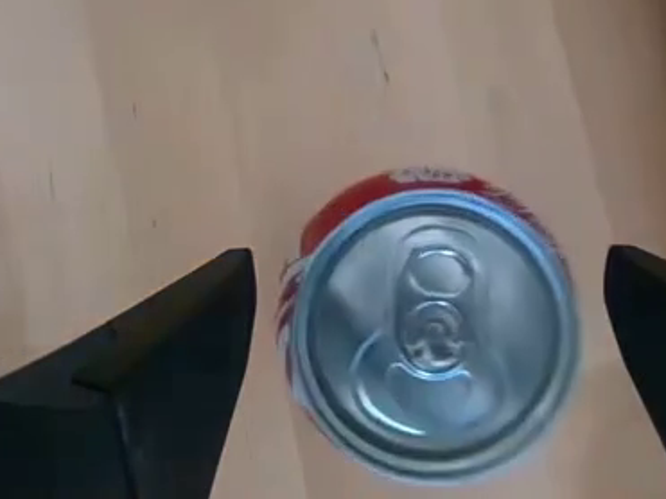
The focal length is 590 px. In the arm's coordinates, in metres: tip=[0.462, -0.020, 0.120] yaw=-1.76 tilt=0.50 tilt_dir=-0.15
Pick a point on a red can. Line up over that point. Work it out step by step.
Red can: pixel (428, 327)
Where the gripper would land: (426, 277)
Offset right in the picture ≈ 0.001 m
Offset up in the picture ≈ -0.009 m
Picture right, in the arm's axes = (cos(yaw), sin(yaw)) = (cos(-1.76), sin(-1.76)) = (-0.188, -0.982)
Picture up, in the arm's axes = (-sin(yaw), cos(yaw)) = (0.982, -0.188)
Move = offset right × picture right + offset up × picture up = 0.001 × (-0.188, -0.982) + (-0.009) × (0.982, -0.188) = (-0.009, 0.001) m
New position = tip + move = (0.462, -0.020) + (-0.009, 0.001) = (0.453, -0.019) m
Length of the move = √((-0.009)² + 0.001²) = 0.009 m
Already lined up (within 0.02 m)? 0.009 < 0.02, so yes
